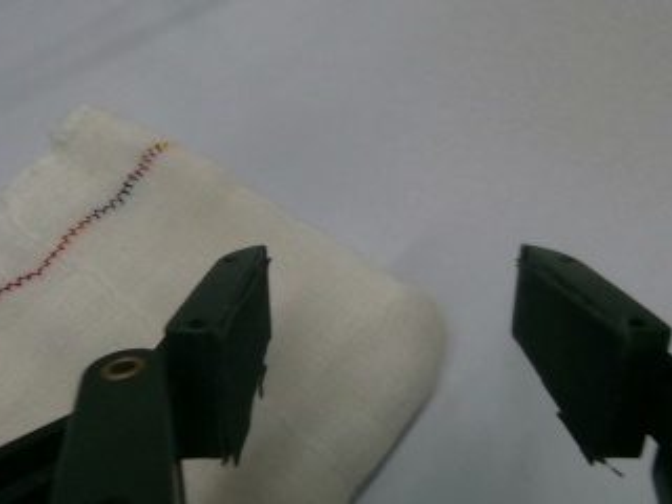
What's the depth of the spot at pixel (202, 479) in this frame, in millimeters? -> about 95 millimeters
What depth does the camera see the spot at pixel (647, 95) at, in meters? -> about 0.189 meters
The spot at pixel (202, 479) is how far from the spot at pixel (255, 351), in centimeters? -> about 3.3 centimeters
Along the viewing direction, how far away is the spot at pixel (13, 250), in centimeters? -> about 14.8 centimeters
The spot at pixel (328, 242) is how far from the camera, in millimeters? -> about 147 millimeters
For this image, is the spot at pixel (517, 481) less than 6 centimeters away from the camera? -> no
